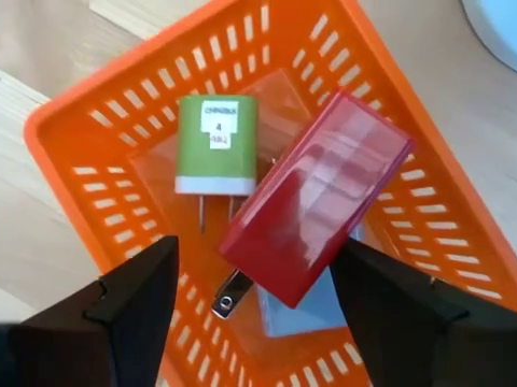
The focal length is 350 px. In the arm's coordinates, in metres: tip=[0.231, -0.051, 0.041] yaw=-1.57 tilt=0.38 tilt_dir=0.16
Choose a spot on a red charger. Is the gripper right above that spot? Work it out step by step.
Red charger: pixel (313, 204)
Going straight down, the gripper lands at: (260, 250)
Offset right in the image ≈ 0.013 m
Offset up in the image ≈ 0.014 m
Image right, in the arm's axes = (cos(yaw), sin(yaw)) = (cos(-1.57), sin(-1.57)) = (0.001, -1.000)
Image up, in the arm's axes = (-sin(yaw), cos(yaw)) = (1.000, 0.001)
Move = offset right × image right + offset up × image up = 0.013 × (0.001, -1.000) + 0.014 × (1.000, 0.001) = (0.014, -0.013) m
Goal = tip + move = (0.231, -0.051) + (0.014, -0.013) = (0.245, -0.064) m
Distance to move = √(0.014² + (-0.013)²) = 0.019 m
Lined up (within 0.02 m)? 0.019 < 0.02, so yes
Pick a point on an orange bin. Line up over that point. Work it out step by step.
Orange bin: pixel (99, 216)
Going straight down, the gripper lands at: (260, 250)
Offset right in the image ≈ -0.054 m
Offset up in the image ≈ 0.009 m
Image right, in the arm's axes = (cos(yaw), sin(yaw)) = (cos(-1.57), sin(-1.57)) = (0.001, -1.000)
Image up, in the arm's axes = (-sin(yaw), cos(yaw)) = (1.000, 0.001)
Move = offset right × image right + offset up × image up = -0.054 × (0.001, -1.000) + 0.009 × (1.000, 0.001) = (0.009, 0.054) m
Goal = tip + move = (0.231, -0.051) + (0.009, 0.054) = (0.240, 0.003) m
Distance to move = √(0.009² + 0.054²) = 0.055 m
Lined up before moving (within 0.02 m)? 0.055 ≥ 0.02, so no
